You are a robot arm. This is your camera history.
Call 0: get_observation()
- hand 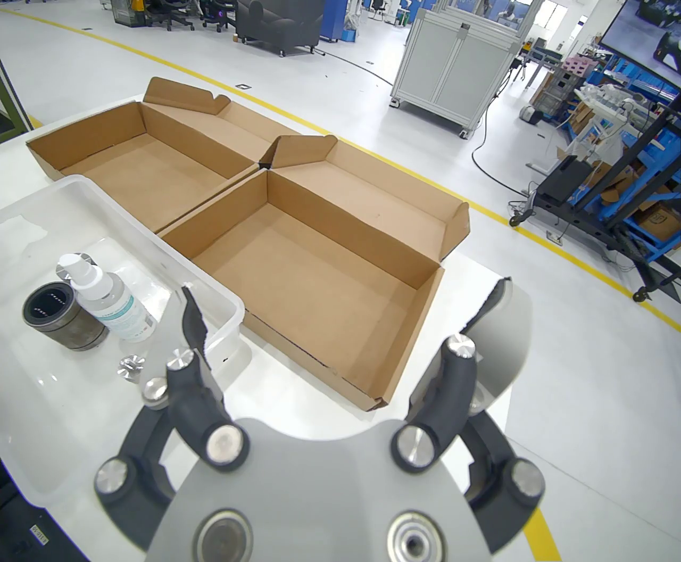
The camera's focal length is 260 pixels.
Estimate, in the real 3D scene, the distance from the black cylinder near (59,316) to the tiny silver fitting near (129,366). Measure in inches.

approx. 3.2 in

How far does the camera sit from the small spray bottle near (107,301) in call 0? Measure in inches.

approx. 9.0 in

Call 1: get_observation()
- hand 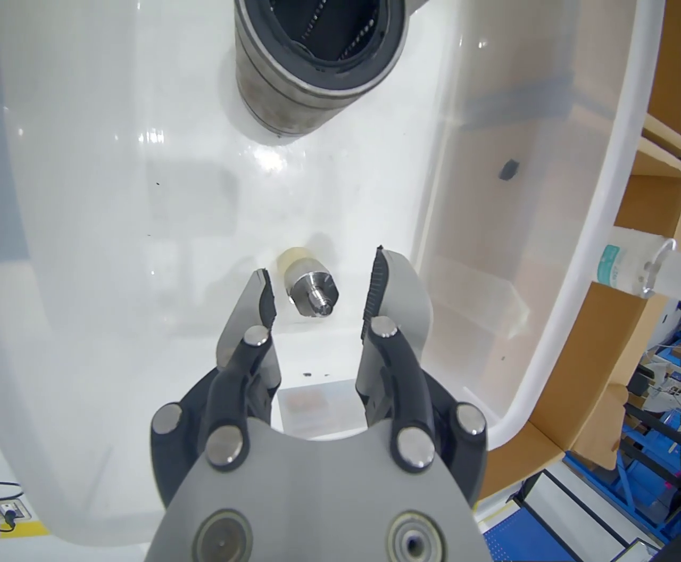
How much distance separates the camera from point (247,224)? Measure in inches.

approx. 5.7 in

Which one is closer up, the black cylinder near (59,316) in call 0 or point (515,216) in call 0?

the black cylinder near (59,316) in call 0

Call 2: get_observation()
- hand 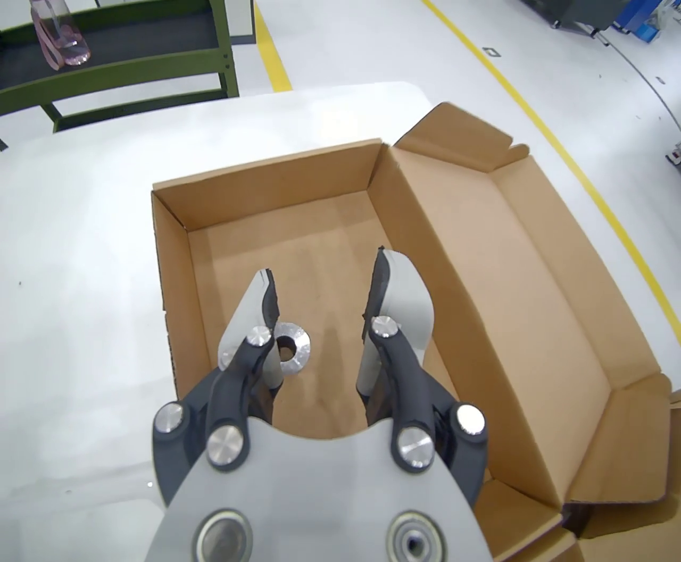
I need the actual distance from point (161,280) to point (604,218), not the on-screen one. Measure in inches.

approx. 69.2 in

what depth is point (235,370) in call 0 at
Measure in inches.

approx. 11.5 in

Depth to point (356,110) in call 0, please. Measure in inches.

approx. 91.1 in

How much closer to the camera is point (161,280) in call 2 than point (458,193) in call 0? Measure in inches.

61.3 in

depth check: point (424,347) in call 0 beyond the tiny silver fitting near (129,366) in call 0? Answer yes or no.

yes

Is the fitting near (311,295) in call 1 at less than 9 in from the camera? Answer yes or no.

yes

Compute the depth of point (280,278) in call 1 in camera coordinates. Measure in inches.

approx. 6.4 in

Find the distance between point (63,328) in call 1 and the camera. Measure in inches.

approx. 5.1 in

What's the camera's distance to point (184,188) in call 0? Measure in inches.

approx. 17.8 in

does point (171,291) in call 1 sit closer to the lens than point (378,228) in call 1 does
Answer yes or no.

yes

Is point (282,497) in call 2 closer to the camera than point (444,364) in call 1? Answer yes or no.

yes

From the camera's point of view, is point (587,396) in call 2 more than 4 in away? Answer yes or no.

yes

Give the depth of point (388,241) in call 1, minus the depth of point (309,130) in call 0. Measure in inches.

-68.4 in

